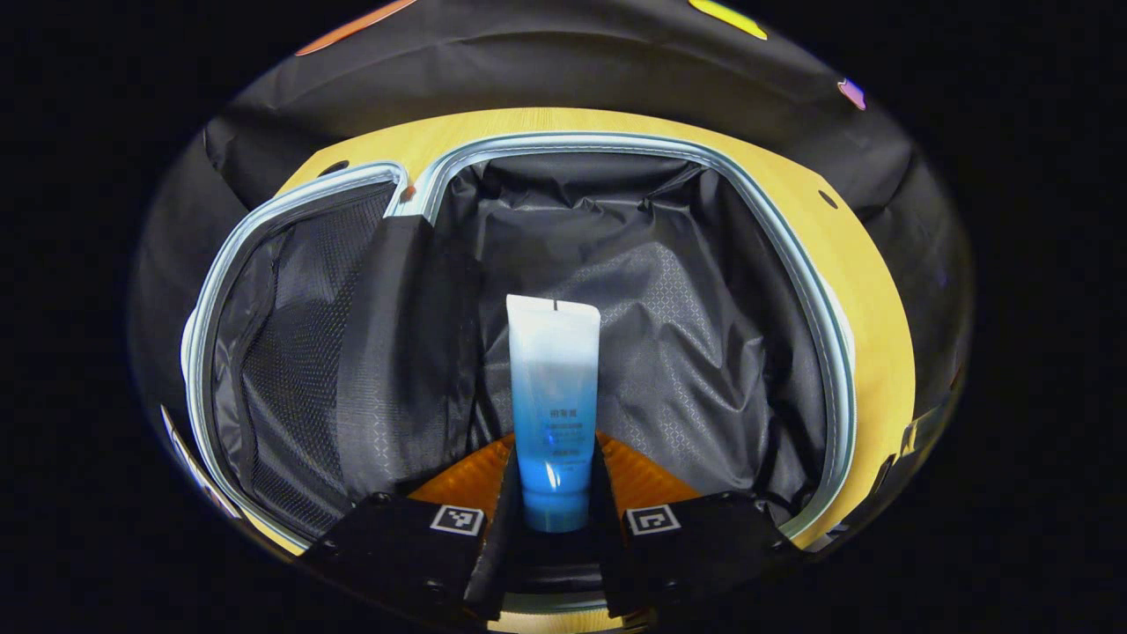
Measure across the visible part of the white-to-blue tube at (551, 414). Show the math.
Physical size ~ 3.2 cm
Endpoints: (513, 414), (596, 414)
Apparent size = 596 - 513 = 83 px
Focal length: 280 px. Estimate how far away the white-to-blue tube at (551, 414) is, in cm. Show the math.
Depth = focal length * physical size / apparent size = 280 * 3.2 / 83 = 10.8 cm
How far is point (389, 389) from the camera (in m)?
0.09
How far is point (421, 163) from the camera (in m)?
0.23
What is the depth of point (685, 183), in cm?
18.2
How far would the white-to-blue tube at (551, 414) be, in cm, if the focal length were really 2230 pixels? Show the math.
Depth = focal length * physical size / apparent size = 2230 * 3.2 / 83 = 86.0 cm
